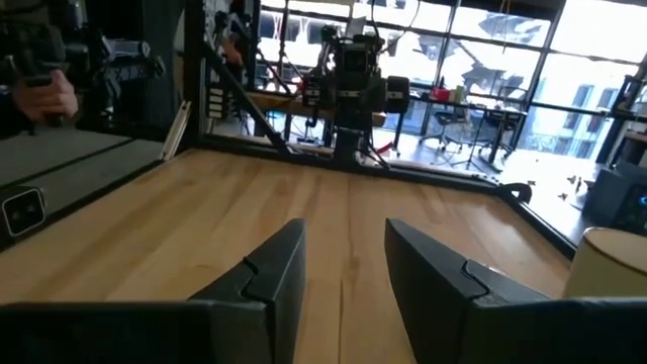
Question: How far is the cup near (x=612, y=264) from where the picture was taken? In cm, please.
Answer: 28 cm

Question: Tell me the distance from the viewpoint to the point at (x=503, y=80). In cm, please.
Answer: 415 cm

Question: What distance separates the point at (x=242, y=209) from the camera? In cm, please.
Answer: 51 cm

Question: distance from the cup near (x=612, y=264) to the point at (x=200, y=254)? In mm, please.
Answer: 407 mm

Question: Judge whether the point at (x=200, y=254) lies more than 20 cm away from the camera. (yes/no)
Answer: Yes

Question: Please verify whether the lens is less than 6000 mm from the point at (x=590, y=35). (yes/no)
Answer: Yes

